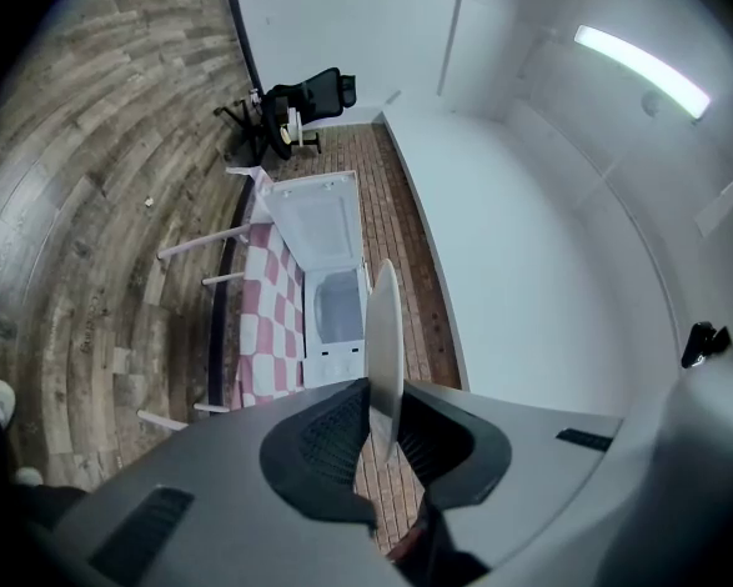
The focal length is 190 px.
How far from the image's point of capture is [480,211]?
1086 mm

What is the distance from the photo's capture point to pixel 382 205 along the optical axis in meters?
1.286

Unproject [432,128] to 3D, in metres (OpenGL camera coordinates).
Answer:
(0.671, 1.732, -1.494)

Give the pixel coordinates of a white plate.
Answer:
[385, 329]

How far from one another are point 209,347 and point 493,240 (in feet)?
6.086

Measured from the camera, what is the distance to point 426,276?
42.72 inches

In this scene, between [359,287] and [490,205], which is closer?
[359,287]

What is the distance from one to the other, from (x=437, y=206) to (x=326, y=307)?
3.117 feet

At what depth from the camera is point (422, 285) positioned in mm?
1068

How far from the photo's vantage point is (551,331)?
79.1 centimetres

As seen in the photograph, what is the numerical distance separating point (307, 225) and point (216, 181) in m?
1.261

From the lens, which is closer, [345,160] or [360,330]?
[360,330]

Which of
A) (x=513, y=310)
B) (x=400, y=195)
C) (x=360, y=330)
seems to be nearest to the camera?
(x=360, y=330)

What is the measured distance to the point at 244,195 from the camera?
140.6cm

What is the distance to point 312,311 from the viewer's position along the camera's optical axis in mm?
672

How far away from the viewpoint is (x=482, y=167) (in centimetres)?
126.0

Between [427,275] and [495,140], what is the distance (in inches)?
76.35

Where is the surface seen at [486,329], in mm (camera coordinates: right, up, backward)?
(595, -184, -832)
